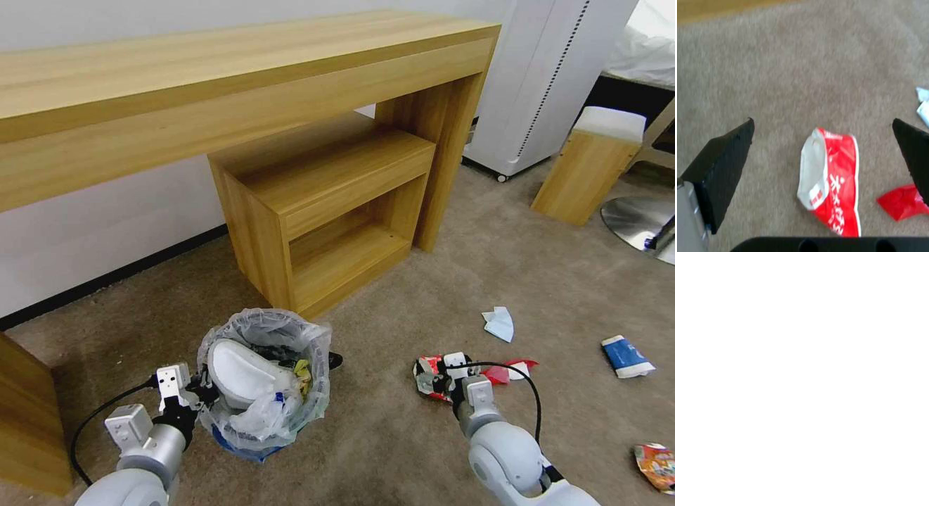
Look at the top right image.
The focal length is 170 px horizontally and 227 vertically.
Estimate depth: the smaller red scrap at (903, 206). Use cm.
28.6

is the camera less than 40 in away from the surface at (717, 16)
yes

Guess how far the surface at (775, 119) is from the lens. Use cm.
35.1

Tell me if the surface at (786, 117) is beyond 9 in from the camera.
yes

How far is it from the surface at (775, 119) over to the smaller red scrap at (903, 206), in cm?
26.6

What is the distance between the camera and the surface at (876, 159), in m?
0.349

